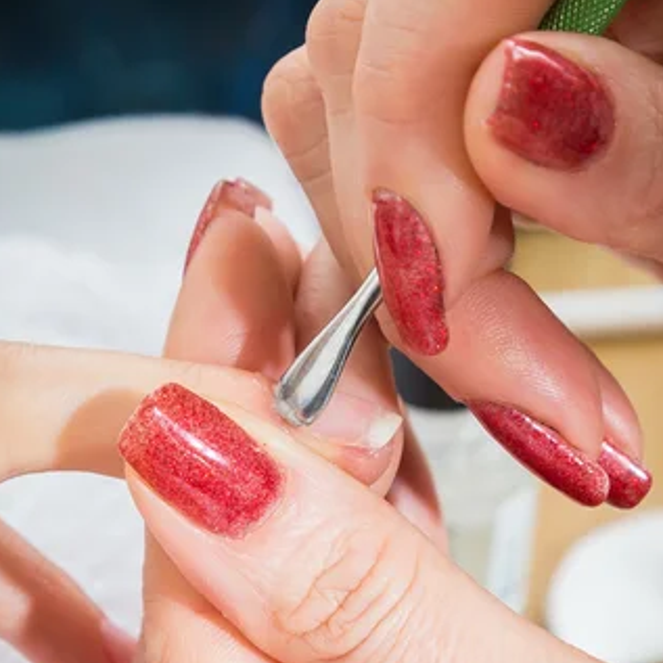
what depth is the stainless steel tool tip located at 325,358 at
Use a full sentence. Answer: The depth of the stainless steel tool tip located at 325,358 is 186 millimeters.
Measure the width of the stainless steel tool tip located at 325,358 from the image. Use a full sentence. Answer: The true width of the stainless steel tool tip located at 325,358 is 4 millimeters.
